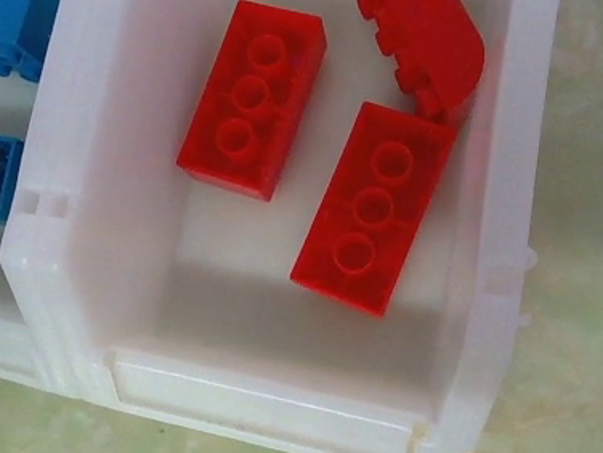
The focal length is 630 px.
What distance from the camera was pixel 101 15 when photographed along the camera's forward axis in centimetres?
17.1

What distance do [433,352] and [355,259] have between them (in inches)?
1.65

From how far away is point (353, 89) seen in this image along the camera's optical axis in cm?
23.5

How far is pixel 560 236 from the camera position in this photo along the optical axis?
217 millimetres

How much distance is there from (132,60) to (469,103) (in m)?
0.10

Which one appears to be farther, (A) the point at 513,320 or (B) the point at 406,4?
(B) the point at 406,4

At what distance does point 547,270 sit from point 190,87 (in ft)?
0.45

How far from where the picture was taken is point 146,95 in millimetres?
190

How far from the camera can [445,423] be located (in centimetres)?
16.0

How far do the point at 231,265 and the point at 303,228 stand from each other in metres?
0.03

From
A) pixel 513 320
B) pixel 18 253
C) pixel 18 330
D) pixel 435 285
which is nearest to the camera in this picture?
pixel 513 320

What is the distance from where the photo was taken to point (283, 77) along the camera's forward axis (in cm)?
21.8

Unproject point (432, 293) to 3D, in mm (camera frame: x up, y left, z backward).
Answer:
(-23, -44, -217)

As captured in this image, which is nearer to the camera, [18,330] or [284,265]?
[18,330]

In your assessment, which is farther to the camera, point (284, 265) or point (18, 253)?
point (284, 265)

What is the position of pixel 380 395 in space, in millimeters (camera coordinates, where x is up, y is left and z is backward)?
(-48, -22, -179)

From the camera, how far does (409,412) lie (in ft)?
0.56

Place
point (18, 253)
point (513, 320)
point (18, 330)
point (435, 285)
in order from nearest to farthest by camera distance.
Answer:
point (513, 320) → point (18, 253) → point (18, 330) → point (435, 285)

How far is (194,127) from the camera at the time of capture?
217 mm

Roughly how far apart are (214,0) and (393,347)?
0.14 m

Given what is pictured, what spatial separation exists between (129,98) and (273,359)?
0.335ft

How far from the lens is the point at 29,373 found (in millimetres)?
201

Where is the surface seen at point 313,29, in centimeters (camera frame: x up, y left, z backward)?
(6.7, -0.4, -21.8)
